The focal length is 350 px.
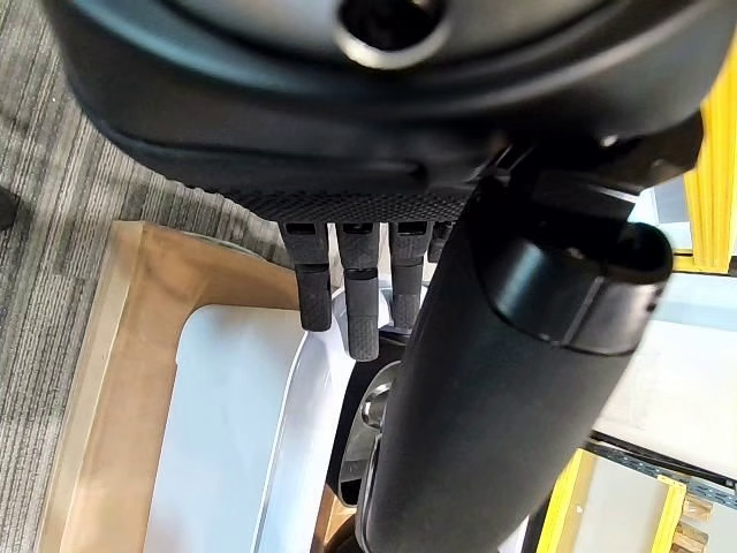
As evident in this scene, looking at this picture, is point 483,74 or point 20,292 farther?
point 20,292

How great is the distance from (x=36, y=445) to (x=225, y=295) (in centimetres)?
33.6

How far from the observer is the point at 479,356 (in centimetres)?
7.1

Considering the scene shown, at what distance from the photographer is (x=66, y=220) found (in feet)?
1.448

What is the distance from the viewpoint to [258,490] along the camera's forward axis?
0.824ft

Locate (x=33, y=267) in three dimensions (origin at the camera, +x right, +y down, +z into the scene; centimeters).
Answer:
(-43.6, -2.5, 42.8)

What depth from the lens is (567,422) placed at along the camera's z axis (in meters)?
0.074

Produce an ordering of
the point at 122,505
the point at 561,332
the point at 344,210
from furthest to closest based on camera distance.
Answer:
the point at 122,505
the point at 344,210
the point at 561,332

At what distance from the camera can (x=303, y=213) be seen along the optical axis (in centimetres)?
9.2

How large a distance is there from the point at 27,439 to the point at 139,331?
0.870 feet

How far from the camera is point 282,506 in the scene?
0.723 feet

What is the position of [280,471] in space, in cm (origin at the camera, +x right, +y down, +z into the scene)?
(-6.9, 11.8, 22.5)

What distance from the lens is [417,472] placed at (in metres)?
0.092

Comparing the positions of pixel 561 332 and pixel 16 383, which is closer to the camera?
pixel 561 332

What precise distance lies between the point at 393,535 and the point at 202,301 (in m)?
0.374

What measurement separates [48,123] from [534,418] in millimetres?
600

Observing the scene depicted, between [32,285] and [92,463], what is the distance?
0.235 m

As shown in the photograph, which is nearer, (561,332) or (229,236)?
(561,332)

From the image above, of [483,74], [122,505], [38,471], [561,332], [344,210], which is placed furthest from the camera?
[38,471]

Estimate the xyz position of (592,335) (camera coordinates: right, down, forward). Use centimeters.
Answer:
(3.7, 0.9, 6.4)

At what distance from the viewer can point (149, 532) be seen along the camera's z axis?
39.6 cm

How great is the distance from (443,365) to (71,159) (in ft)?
1.875

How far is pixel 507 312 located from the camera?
65mm
